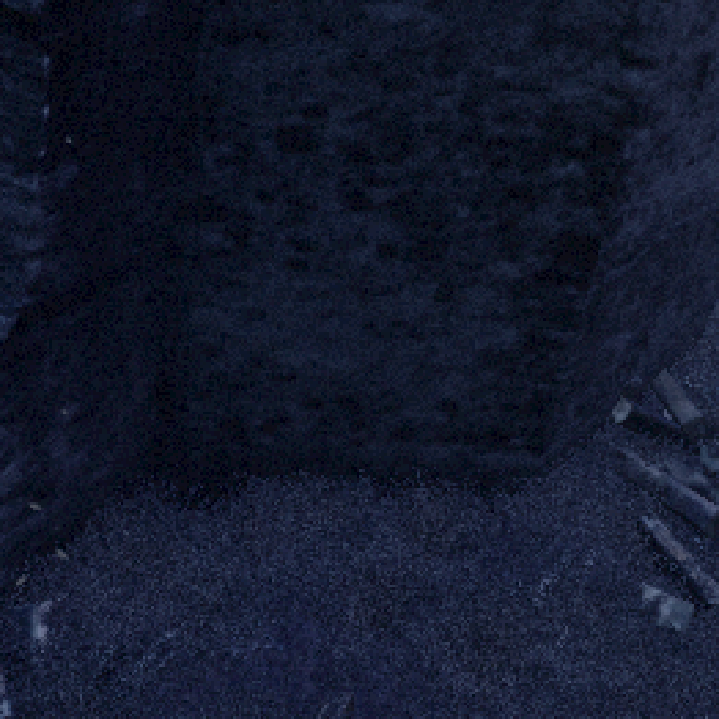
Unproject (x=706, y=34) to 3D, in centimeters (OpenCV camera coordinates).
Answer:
(253, -237, 582)

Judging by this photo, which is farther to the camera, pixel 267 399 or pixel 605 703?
pixel 267 399

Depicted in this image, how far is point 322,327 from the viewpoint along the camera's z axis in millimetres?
6582

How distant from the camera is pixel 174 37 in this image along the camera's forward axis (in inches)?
208

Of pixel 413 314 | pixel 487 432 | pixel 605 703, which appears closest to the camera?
pixel 605 703

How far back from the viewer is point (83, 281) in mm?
5616

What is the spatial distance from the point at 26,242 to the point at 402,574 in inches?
135

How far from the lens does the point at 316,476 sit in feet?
24.2

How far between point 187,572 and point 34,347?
74.0 inches

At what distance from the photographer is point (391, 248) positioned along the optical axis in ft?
20.4

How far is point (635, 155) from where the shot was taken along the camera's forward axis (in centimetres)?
594

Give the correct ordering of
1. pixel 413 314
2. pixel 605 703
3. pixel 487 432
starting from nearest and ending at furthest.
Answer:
pixel 605 703 → pixel 413 314 → pixel 487 432

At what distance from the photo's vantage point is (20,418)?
570cm

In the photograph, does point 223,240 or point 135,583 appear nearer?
point 223,240

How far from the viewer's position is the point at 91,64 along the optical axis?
482 cm

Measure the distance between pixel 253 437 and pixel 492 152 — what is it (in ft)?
9.37

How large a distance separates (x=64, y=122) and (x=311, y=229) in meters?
1.78

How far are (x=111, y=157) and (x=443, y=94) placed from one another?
2.02m

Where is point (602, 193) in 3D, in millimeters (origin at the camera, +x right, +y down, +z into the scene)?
(1742, -1184, 6020)

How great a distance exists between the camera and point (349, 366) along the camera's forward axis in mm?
6791

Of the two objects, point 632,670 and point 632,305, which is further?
point 632,305

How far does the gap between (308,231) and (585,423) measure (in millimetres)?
3307

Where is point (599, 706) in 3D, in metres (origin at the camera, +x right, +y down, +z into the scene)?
(1.59, 2.17, 5.95)
